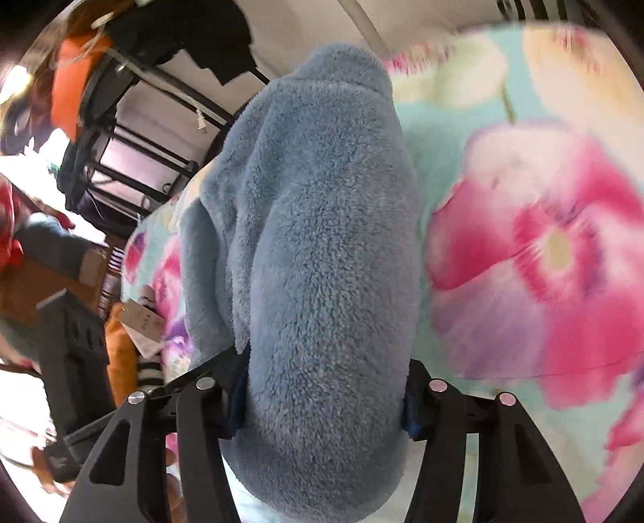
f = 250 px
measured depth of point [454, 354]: 0.13 metres
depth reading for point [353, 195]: 0.07 metres
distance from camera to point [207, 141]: 0.79 metres
